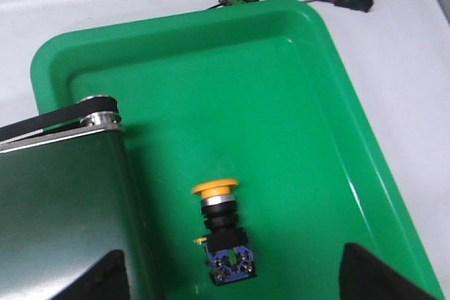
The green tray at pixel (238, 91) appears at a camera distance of 35 cm.
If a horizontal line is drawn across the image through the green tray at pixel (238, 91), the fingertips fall below it.
